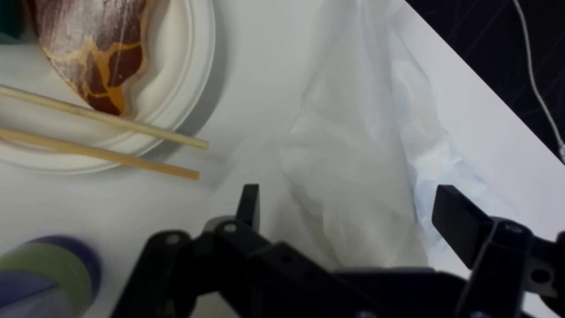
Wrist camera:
[request] What's the depth of pixel (x=426, y=209) in this frame?
[reply] 0.204 m
[request] How far into the scene is the plate seen at (x=201, y=84), counting from the camera?
[reply] 0.174 m
[request] Compute the norm of the vector from the white napkin seen at (x=353, y=176) to the plate seen at (x=201, y=84).
[reply] 0.104 m
[request] distance from camera to the white napkin seen at (x=353, y=176)?
[reply] 0.199 m
